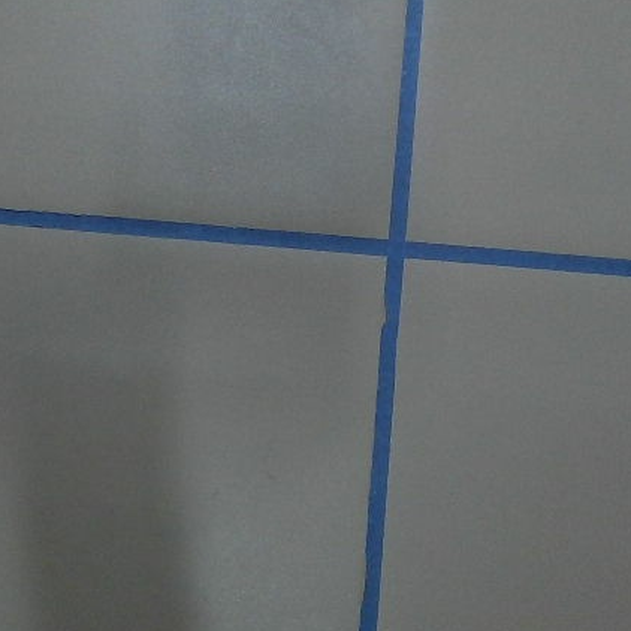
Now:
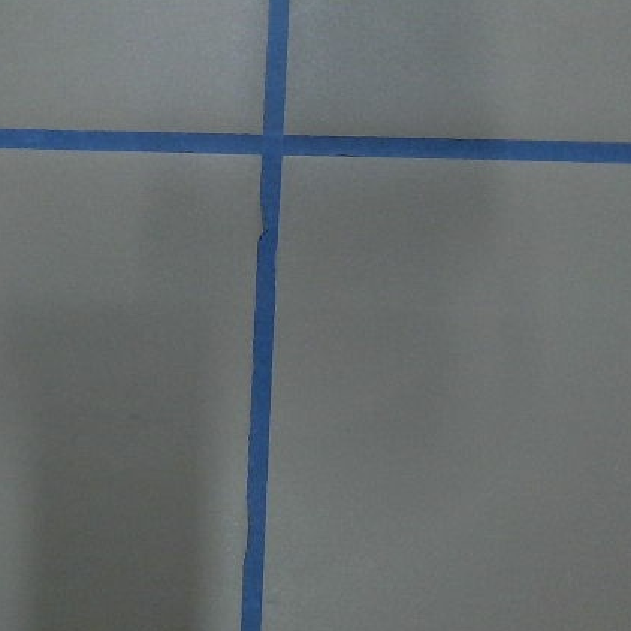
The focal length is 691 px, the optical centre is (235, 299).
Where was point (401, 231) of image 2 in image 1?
[502, 326]
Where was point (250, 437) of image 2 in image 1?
[370, 498]
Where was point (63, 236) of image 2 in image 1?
[213, 318]
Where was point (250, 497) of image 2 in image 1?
[368, 551]
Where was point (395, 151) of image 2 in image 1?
[499, 260]
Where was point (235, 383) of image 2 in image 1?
[358, 451]
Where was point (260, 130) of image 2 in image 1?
[387, 236]
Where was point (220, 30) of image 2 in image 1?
[355, 150]
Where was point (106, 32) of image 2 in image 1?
[258, 145]
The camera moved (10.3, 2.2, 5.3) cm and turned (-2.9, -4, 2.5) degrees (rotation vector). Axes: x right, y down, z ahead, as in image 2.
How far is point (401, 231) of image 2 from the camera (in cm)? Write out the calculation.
Match in image 1: (502, 326)
Lens distortion: small
With the camera's turn undone = (502, 326) rotated by (2.9, 4, -2.5) degrees = (559, 278)
Shift in x = 559 − 401 = 158 px
Pixels from centre = 559 − 235 = 324 px
Depth = (focal length × move right − pixels from centre × move ahead) / shift = (691 × 10.3 − 324 × 5.3) / 158 = (7117.3 − 1717.2) / 158 = 5400.1 / 158 = 34.2 cm
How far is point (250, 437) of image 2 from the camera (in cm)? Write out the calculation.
Match in image 1: (370, 498)
Lens distortion: small
With the camera's turn undone = (370, 498) rotated by (2.9, 4, -2.5) degrees = (427, 456)
Shift in x = 427 − 250 = 177 px
Pixels from centre = 427 − 235 = 192 px
Depth = (focal length × move right − pixels from centre × move ahead) / shift = (691 × 10.3 − 192 × 5.3) / 177 = (7117.3 − 1017.6) / 177 = 6099.7 / 177 = 34.5 cm
